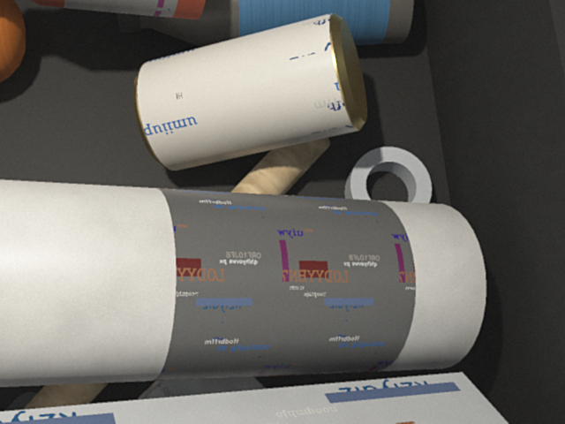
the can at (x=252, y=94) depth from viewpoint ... 0.414 m
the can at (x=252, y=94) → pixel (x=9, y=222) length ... 0.159 m
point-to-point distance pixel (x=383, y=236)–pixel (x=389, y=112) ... 0.168 m
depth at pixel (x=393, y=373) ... 0.469 m
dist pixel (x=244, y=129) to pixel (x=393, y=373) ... 0.173 m
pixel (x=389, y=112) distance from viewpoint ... 0.513 m
